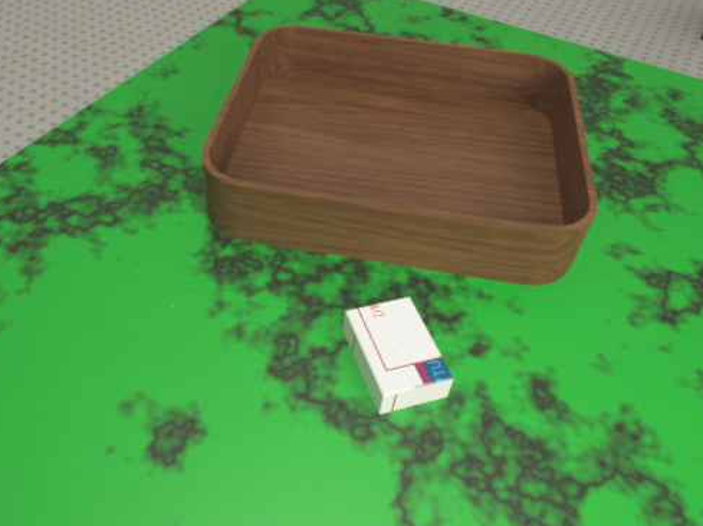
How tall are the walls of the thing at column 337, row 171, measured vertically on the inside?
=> 4 centimetres.
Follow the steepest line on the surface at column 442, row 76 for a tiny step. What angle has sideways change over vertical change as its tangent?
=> 0°.
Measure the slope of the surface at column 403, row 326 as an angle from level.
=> 0°.
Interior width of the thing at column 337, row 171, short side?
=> 18 centimetres.
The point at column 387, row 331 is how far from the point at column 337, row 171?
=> 14 centimetres.
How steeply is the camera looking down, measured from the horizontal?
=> 46°.
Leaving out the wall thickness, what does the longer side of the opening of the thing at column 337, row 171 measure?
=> 21 centimetres.
